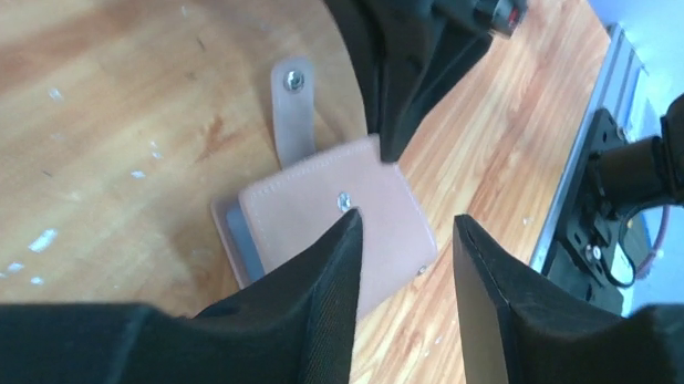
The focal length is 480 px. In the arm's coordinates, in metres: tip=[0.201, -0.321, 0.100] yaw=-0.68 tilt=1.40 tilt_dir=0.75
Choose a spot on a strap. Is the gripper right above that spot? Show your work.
Strap: pixel (293, 110)
Going straight down, the gripper lands at: (275, 274)
Error right in the image ≈ -0.009 m, after correcting for the viewing angle (in raw pixels, the point is right of the landing spot)
Error up in the image ≈ 0.078 m
Image right, in the arm's axes = (cos(yaw), sin(yaw)) = (cos(-0.68), sin(-0.68)) = (0.778, -0.629)
Image up, in the arm's axes = (-sin(yaw), cos(yaw)) = (0.629, 0.778)
Move = error right · image right + error up · image up = -0.009 · (0.778, -0.629) + 0.078 · (0.629, 0.778) = (0.042, 0.066) m
Target = tip + move = (0.201, -0.321) + (0.042, 0.066) = (0.243, -0.255) m
Distance to move = √(0.042² + 0.066²) = 0.078 m
Lined up (within 0.02 m)? 0.078 ≥ 0.02, so no
